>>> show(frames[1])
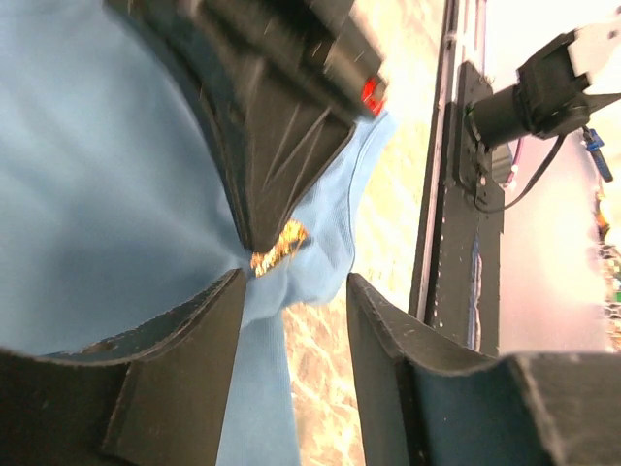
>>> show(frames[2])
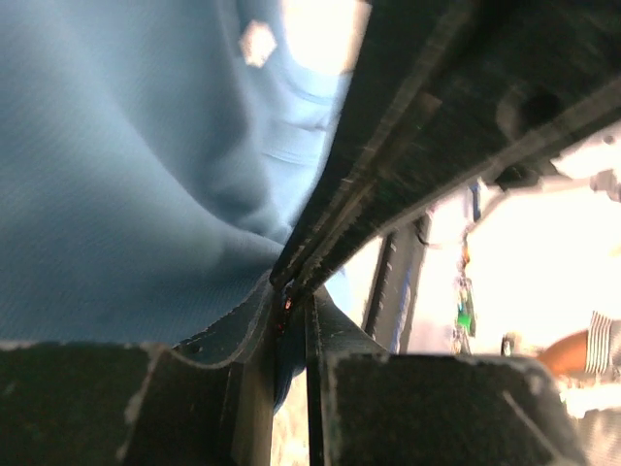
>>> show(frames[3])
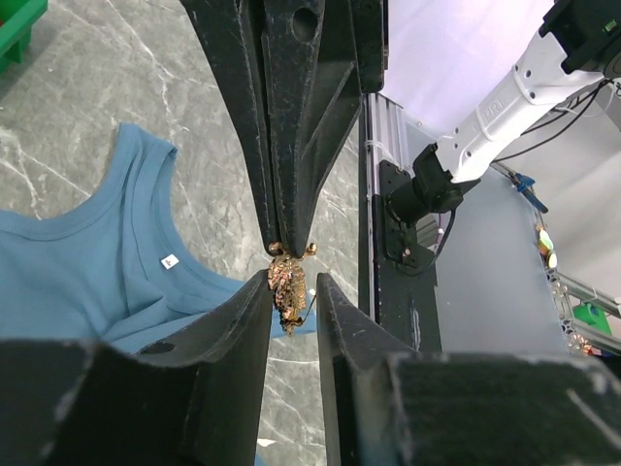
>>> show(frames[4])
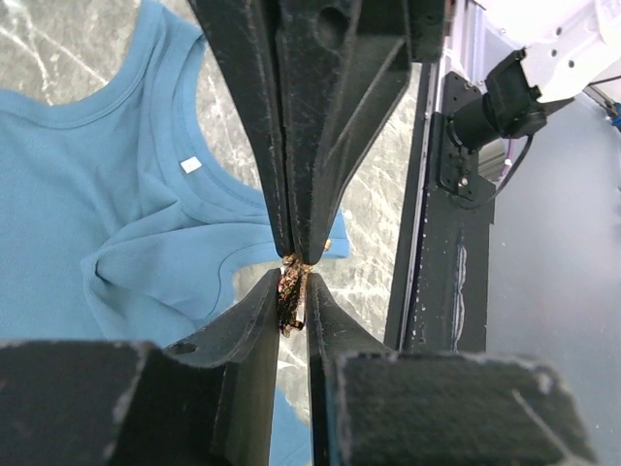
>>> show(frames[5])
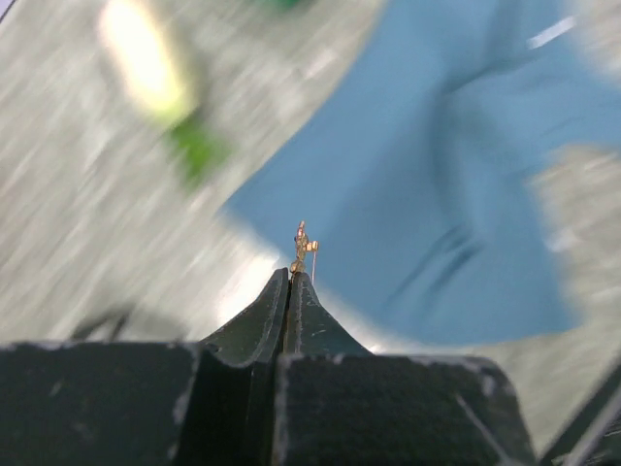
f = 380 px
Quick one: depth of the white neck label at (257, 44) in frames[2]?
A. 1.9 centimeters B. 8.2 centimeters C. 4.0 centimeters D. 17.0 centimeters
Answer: D.
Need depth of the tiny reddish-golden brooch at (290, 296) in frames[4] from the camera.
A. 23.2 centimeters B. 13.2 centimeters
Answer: B.
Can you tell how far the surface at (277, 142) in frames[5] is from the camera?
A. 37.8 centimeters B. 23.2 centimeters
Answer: A.
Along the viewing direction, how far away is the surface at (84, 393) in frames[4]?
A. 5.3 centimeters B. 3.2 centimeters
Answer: B.
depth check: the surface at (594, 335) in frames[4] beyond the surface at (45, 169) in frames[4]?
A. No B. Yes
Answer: B.
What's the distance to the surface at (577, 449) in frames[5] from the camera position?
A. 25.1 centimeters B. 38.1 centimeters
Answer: B.
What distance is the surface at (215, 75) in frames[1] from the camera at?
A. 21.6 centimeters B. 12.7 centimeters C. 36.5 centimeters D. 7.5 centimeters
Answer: B.
